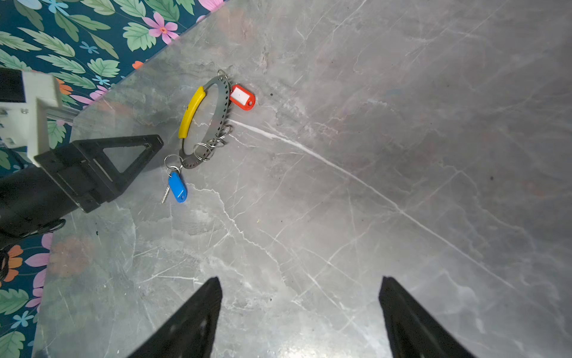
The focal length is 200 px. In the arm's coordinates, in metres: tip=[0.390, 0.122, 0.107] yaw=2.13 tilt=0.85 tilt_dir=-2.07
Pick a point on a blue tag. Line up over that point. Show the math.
Blue tag: pixel (177, 187)
Where the gripper would land: (349, 259)
Offset right in the picture ≈ -0.242 m
Offset up in the picture ≈ 0.077 m
Picture right, in the arm's axes = (cos(yaw), sin(yaw)) = (cos(2.13), sin(2.13)) = (-0.531, 0.848)
Picture up, in the arm's axes = (-sin(yaw), cos(yaw)) = (-0.848, -0.531)
Move = offset right * picture right + offset up * picture up = -0.242 * (-0.531, 0.848) + 0.077 * (-0.848, -0.531) = (0.063, -0.246) m
Target = tip + move = (0.390, 0.122) + (0.063, -0.246) = (0.453, -0.124) m
Length of the move = sqrt(0.063^2 + (-0.246)^2) = 0.254 m
Already lined up (within 0.02 m)? 0.254 >= 0.02, so no
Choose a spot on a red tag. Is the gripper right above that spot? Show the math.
Red tag: pixel (243, 98)
Where the gripper would land: (349, 259)
Offset right in the picture ≈ -0.124 m
Offset up in the picture ≈ 0.179 m
Picture right, in the arm's axes = (cos(yaw), sin(yaw)) = (cos(2.13), sin(2.13)) = (-0.531, 0.848)
Picture up, in the arm's axes = (-sin(yaw), cos(yaw)) = (-0.848, -0.531)
Move = offset right * picture right + offset up * picture up = -0.124 * (-0.531, 0.848) + 0.179 * (-0.848, -0.531) = (-0.086, -0.200) m
Target = tip + move = (0.390, 0.122) + (-0.086, -0.200) = (0.304, -0.078) m
Length of the move = sqrt((-0.086)^2 + (-0.200)^2) = 0.218 m
Lined up (within 0.02 m)? 0.218 >= 0.02, so no
